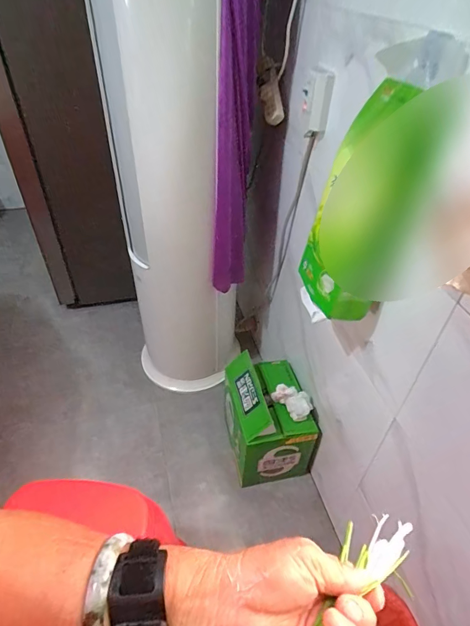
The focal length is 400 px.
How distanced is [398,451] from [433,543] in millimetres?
188

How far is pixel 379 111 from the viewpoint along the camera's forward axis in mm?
628

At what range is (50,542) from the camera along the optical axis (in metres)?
0.266

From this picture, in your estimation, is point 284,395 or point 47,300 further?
point 47,300

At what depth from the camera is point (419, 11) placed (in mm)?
972

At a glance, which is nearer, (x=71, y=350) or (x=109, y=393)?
(x=109, y=393)

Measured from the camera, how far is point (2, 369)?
1.578 meters

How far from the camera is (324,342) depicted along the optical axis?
44.39 inches

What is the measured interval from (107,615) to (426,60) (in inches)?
28.31

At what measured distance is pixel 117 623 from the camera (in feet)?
0.796

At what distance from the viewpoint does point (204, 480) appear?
127.6 centimetres

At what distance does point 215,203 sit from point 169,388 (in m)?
0.712

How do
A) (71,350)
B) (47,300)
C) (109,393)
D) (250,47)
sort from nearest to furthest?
(250,47)
(109,393)
(71,350)
(47,300)

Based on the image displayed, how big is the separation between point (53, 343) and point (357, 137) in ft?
4.770

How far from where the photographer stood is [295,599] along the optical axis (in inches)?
10.03

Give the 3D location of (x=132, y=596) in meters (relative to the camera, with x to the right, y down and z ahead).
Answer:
(-0.065, 0.180, 0.246)

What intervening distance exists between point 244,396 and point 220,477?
0.336m

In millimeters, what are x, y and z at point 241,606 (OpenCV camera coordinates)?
(4, 190, 251)

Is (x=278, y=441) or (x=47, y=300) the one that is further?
(x=47, y=300)

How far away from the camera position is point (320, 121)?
2.847 ft

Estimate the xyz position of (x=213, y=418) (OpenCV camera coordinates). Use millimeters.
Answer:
(-78, 378, 1404)

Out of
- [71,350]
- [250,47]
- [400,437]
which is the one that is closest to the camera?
[400,437]

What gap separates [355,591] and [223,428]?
1133mm
